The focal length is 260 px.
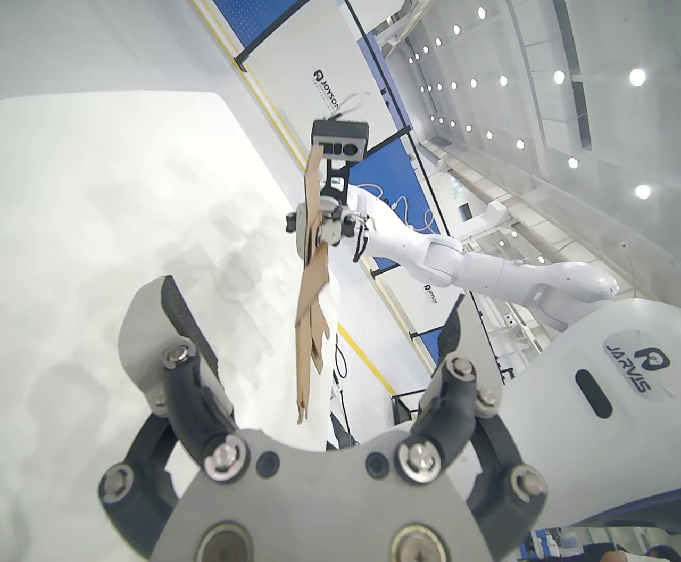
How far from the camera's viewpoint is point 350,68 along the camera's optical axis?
2.331m

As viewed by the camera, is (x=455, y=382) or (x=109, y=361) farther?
(x=109, y=361)

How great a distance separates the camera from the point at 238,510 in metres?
0.048

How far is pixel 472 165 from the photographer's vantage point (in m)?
5.920

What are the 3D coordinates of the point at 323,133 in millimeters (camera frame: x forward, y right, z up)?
(289, -2, 175)

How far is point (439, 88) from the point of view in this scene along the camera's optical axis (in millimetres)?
5711

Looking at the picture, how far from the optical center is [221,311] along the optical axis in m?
0.348

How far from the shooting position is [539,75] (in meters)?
3.507

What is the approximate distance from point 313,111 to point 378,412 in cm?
296.4

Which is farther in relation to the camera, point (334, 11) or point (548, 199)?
point (548, 199)

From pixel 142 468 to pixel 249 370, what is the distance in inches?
11.90

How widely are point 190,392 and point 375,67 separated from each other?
10.435 feet

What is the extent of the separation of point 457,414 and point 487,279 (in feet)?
1.956

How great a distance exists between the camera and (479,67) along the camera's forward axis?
4.450 metres

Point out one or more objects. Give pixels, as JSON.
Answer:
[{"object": "carton", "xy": [312, 287]}]

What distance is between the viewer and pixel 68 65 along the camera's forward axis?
88.2 cm

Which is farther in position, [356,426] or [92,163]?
[356,426]

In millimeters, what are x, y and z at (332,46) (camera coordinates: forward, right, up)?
(2256, 63, 2223)
